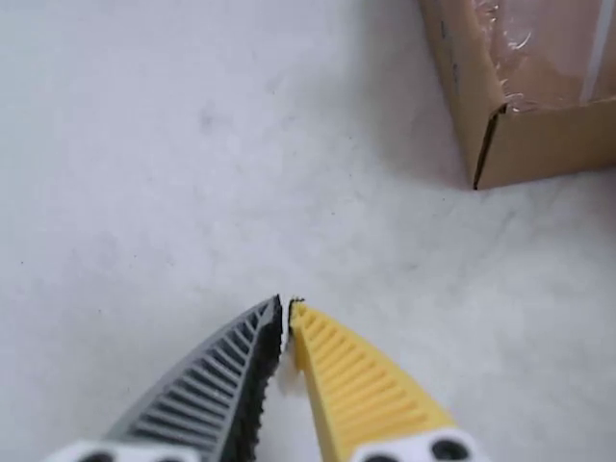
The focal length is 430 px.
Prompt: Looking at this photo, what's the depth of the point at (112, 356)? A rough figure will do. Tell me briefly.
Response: Estimated at 7 inches.

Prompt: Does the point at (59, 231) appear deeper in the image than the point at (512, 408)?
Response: Yes

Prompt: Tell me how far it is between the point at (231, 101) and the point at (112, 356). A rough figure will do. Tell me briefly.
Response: 5 inches or so.

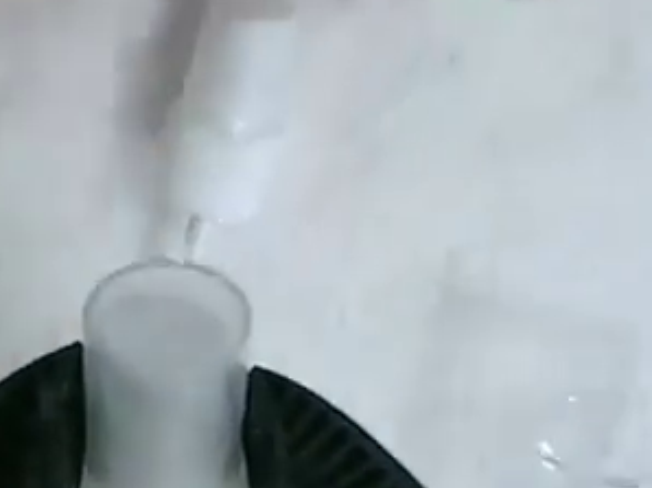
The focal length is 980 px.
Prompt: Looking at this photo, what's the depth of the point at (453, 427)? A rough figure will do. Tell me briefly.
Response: Estimated at 10 inches.

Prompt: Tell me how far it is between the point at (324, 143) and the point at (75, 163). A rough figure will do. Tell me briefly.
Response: 2 inches or so.

